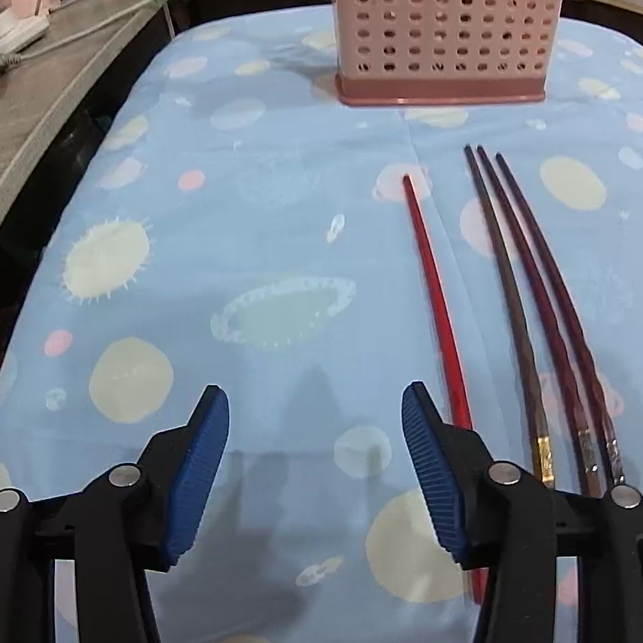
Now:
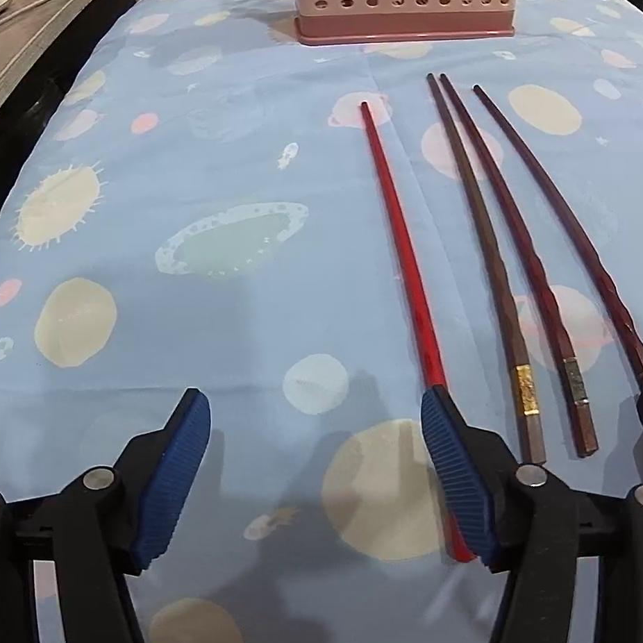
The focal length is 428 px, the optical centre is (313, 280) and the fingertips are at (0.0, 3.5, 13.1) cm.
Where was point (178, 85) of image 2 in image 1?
[222, 140]
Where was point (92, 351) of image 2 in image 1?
[149, 409]
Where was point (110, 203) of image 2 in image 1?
[160, 262]
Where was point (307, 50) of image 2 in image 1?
[350, 113]
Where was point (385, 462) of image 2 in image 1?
[422, 521]
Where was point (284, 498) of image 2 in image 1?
[332, 550]
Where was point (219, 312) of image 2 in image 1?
[273, 381]
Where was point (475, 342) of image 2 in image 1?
[502, 415]
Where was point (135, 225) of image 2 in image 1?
[187, 288]
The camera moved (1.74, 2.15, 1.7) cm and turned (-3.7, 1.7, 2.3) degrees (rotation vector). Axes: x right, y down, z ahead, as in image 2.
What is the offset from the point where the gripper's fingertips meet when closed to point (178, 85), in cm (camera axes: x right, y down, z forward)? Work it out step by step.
In image 1: (222, 140)
Lens distortion: too large to triangulate
Depth ≈ 27.9 cm
Right of the camera ≈ -9.8 cm
Down from the camera ≈ -14.3 cm
From the fingertips = (right, down, depth) − fingertips = (-9.8, -14.3, 27.9) − (0.0, 3.5, 13.1) = (-9.8, -17.8, 14.8) cm
Would closing now pinch that exact spot? no
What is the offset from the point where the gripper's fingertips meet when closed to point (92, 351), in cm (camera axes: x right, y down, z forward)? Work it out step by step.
In image 1: (149, 409)
Lens distortion: too large to triangulate
Depth ≈ 17.2 cm
Right of the camera ≈ -9.9 cm
Down from the camera ≈ 3.2 cm
From the fingertips = (right, down, depth) − fingertips = (-9.9, 3.2, 17.2) − (0.0, 3.5, 13.1) = (-9.9, -0.3, 4.1) cm
Would closing now pinch that exact spot? no
